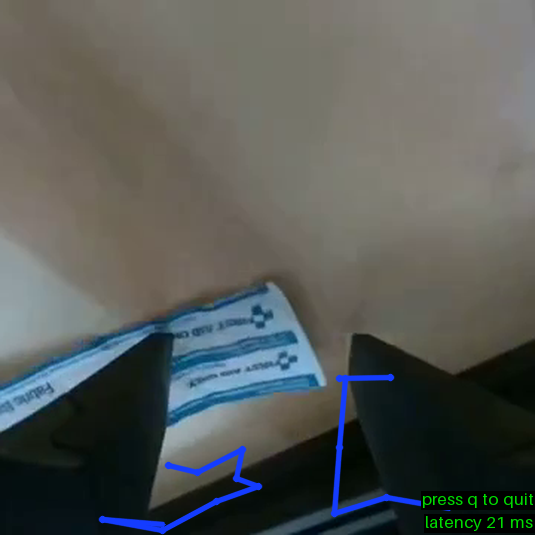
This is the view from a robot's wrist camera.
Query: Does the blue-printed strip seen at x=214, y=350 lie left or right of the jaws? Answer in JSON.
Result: {"answer": "left"}
